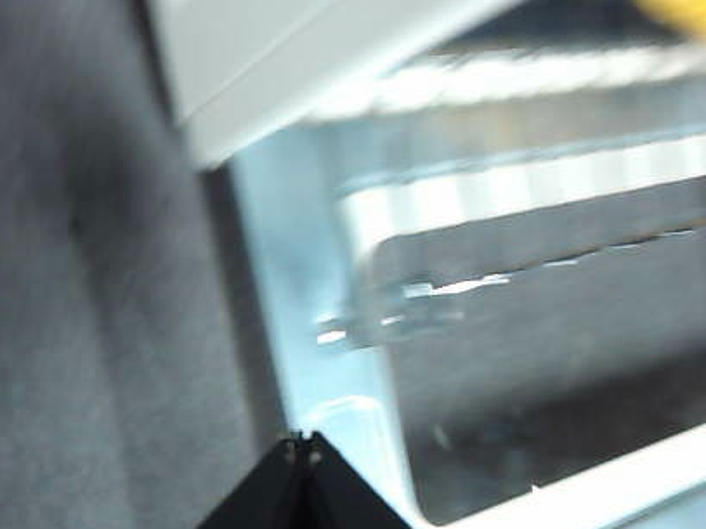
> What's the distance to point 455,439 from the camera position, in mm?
282 millimeters
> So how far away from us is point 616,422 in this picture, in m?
0.318 meters
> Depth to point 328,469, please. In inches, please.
4.4 inches
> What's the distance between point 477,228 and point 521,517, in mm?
103 millimeters
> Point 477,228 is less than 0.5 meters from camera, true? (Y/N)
Y
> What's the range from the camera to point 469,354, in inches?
11.4 inches
